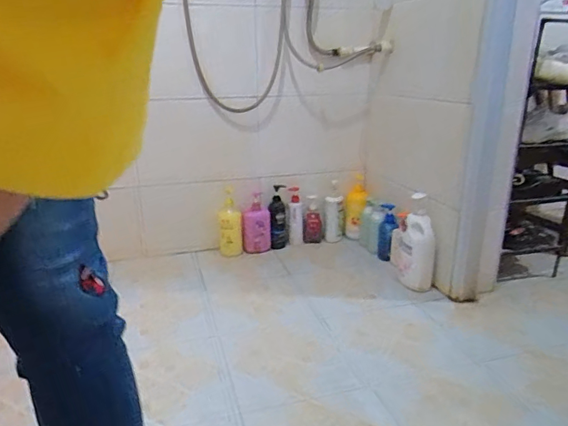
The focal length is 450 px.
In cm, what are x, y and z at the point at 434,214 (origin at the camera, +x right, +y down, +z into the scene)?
(46.4, 0.5, 138.4)

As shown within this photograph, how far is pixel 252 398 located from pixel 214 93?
1035 millimetres

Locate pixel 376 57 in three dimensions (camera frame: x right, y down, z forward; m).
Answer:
(0.317, -0.532, 1.549)

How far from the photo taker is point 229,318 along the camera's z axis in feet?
4.220

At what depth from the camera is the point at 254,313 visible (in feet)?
4.297

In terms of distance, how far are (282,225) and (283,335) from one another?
22.12 inches

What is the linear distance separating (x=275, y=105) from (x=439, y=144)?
0.591m

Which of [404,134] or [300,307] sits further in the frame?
[404,134]

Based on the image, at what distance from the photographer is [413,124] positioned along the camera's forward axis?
140.8 cm

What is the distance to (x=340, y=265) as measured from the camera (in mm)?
1627

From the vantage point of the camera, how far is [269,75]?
153.0 cm

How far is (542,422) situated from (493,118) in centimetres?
72.2

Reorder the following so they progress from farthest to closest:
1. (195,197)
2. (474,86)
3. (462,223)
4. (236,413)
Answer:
(195,197) → (462,223) → (474,86) → (236,413)

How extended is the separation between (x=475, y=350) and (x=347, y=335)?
0.319 m

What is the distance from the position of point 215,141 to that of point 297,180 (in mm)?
337

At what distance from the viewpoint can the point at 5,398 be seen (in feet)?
2.999

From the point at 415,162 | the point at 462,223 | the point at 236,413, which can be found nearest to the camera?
the point at 236,413

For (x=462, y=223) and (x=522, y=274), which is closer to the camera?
(x=462, y=223)

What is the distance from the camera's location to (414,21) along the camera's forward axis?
53.56 inches

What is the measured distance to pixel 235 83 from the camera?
5.086ft

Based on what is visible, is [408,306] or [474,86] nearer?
[474,86]

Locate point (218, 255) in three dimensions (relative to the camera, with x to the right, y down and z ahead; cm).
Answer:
(-23.7, 15.5, 160.4)

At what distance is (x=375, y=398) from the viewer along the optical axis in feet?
3.131
